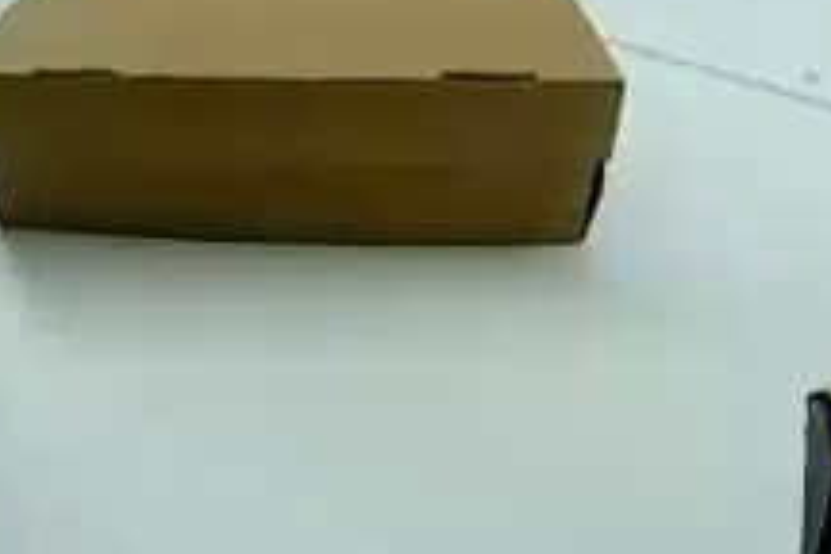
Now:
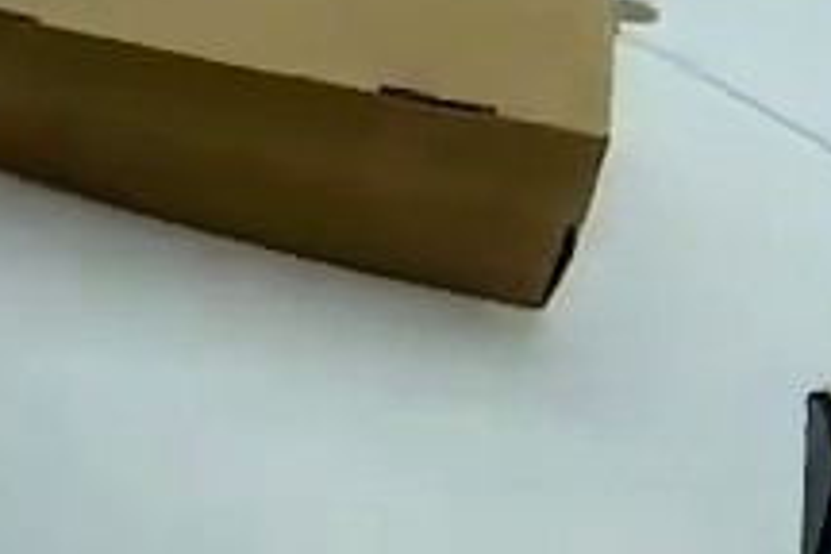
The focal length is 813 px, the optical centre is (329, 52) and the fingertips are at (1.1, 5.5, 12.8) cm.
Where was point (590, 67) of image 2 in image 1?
[583, 35]
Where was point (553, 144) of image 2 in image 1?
[582, 96]
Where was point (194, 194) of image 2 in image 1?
[244, 210]
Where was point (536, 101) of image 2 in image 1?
[557, 66]
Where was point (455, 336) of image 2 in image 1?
[506, 283]
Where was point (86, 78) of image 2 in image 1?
[148, 119]
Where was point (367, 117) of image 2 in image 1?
[414, 106]
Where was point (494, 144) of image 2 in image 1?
[531, 106]
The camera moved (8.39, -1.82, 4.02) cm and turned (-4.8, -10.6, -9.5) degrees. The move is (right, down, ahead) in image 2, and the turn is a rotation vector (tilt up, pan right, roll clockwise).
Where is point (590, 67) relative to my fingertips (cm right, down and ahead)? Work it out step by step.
Same point in image 1: (583, 35)
Lens distortion: small
Without the rotation = (583, 35) rotated by (4.8, 10.6, 9.5) degrees = (766, 22)
Shift in x = 766 − 590 = 176 px
Pixels from centre = 766 − 329 = 437 px
Depth = (focal length × move right − pixels from centre × move ahead) ÷ shift = (813 × 8.39 − 437 × 4.02) ÷ 176 = (6821.07 − 1756.74) ÷ 176 = 5064.33 ÷ 176 = 28.8 cm
Right of the camera ≈ 9.6 cm
Down from the camera ≈ 0.5 cm
Offset = (right, down, depth) − fingertips = (9.6, 0.5, 28.8) − (1.1, 5.5, 12.8) = (8.5, -5.0, 16.0) cm
Between the fingers? no
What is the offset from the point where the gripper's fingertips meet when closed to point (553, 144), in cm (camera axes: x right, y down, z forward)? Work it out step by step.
Same point in image 1: (582, 96)
Lens distortion: small
Without the rotation = (582, 96) rotated by (4.8, 10.6, 9.5) degrees = (751, 86)
Shift in x = 751 − 553 = 198 px
Pixels from centre = 751 − 329 = 422 px
Depth = (focal length × move right − pixels from centre × move ahead) ÷ shift = (813 × 8.39 − 422 × 4.02) ÷ 198 = (6821.07 − 1696.44) ÷ 198 = 5124.63 ÷ 198 = 25.9 cm
Right of the camera ≈ 7.3 cm
Down from the camera ≈ 3.0 cm
Offset = (right, down, depth) − fingertips = (7.3, 3.0, 25.9) − (1.1, 5.5, 12.8) = (6.2, -2.5, 13.1) cm
Between the fingers? no
